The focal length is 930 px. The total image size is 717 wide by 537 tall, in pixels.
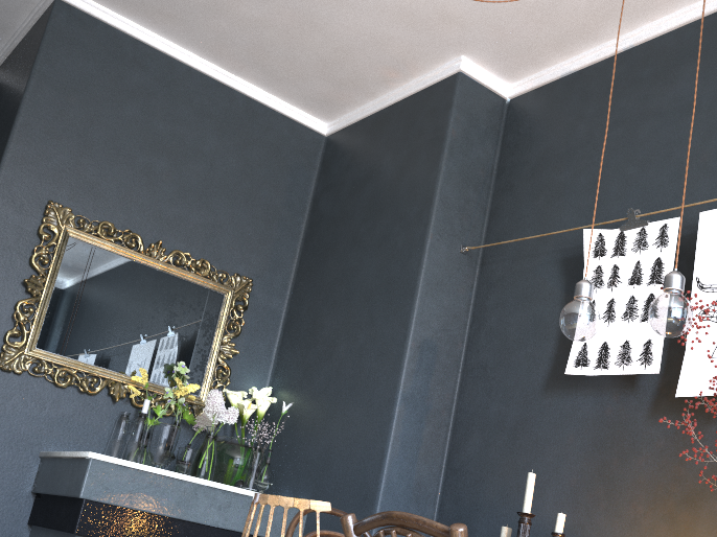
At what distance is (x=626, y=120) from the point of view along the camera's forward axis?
3648mm

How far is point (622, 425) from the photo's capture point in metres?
3.12

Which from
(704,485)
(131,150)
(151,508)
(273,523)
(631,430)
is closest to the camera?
(704,485)

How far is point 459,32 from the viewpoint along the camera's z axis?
4.03m

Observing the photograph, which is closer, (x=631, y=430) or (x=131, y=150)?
(x=631, y=430)

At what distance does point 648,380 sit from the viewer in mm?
3101

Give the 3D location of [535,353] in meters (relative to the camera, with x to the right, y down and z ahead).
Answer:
(0.70, 0.33, 3.60)

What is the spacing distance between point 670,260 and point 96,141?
2626 mm

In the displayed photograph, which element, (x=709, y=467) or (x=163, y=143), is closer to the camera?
(x=709, y=467)

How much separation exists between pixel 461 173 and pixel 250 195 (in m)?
1.19

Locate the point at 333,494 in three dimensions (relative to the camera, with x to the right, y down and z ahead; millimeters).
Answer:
(-103, 949, 3848)

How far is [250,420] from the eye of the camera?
4.55m

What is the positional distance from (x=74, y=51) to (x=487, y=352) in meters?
2.32

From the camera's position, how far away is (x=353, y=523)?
164 centimetres

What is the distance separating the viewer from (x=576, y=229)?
3504 mm

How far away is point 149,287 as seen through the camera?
14.2 feet

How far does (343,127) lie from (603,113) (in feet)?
5.25

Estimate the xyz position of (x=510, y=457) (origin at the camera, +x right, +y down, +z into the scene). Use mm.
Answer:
(584, 725, 3508)

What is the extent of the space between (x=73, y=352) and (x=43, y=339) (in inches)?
5.5

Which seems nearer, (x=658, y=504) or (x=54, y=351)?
(x=658, y=504)

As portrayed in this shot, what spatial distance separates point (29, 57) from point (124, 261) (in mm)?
1034

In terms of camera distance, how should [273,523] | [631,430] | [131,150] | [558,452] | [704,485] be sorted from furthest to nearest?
1. [131,150]
2. [273,523]
3. [558,452]
4. [631,430]
5. [704,485]

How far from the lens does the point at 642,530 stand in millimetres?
2906
